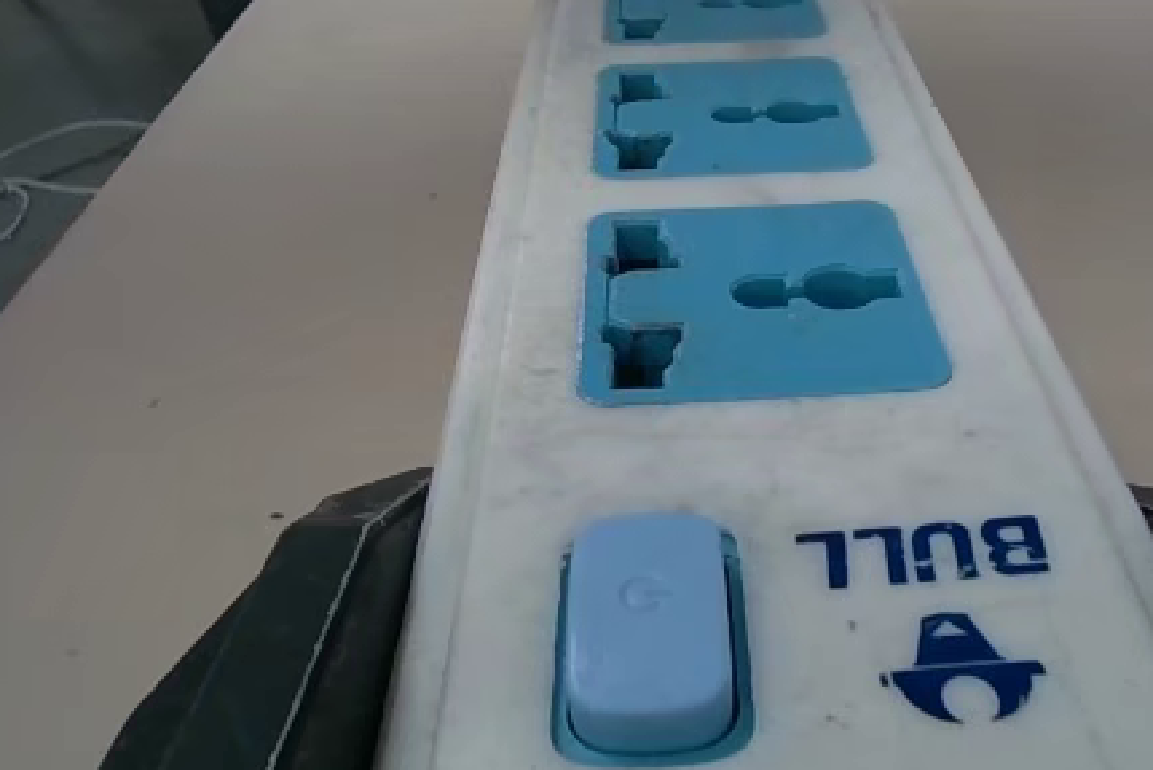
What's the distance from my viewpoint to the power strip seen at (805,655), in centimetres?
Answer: ~6.9 centimetres
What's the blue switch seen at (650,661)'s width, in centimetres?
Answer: ~1.1 centimetres
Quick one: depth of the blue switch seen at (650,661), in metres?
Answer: ~0.066 metres
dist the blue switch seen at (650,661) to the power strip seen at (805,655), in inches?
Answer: ~0.4 inches
